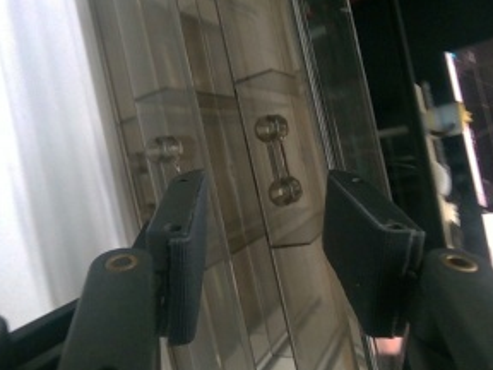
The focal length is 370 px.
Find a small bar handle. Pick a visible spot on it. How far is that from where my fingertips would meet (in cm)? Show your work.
Where the fingertips would meet: pixel (255, 197), depth ≈ 11.2 cm
Small bar handle: pixel (276, 158), depth ≈ 14.8 cm
Ahead = object depth - fingertip depth = 14.8 - 11.2 = 3.6 cm
Right of the fingertips ≈ 1.1 cm
Down from the fingertips ≈ -1.4 cm
Distance = sqrt(ahead^2 + right^2 + down^2) = sqrt(3.6^2 + 1.1^2 + (-1.4)^2) = 4.0 cm
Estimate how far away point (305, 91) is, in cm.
14.3
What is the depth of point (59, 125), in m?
0.166
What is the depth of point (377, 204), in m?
0.082
